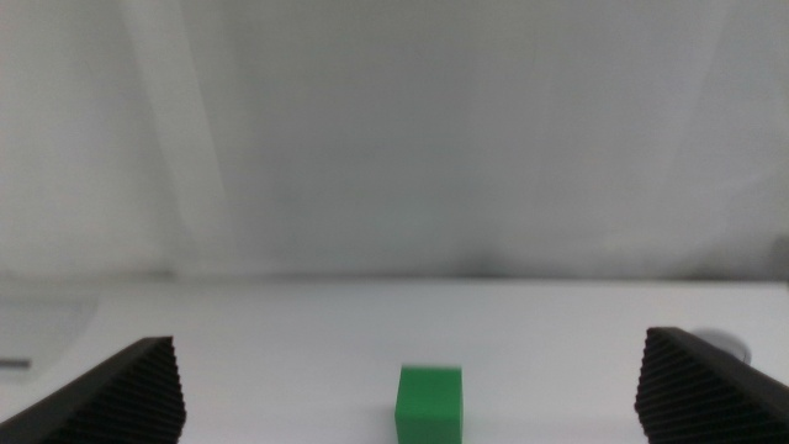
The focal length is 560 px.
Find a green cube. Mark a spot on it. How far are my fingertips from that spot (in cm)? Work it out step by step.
Where the fingertips would meet: at (420, 375), depth ≈ 11.9 cm
Green cube: at (430, 401), depth ≈ 42.9 cm
Forward = object depth − fingertip depth = 42.9 − 11.9 = 31.0 cm
Right of the fingertips ≈ 2.7 cm
Down from the fingertips ≈ 10.4 cm
Total distance = √(forward² + right² + down²) = √(31.0² + 2.7² + 10.4²) = 32.8 cm
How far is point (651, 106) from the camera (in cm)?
53.0
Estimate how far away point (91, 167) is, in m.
0.602
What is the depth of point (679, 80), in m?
0.515
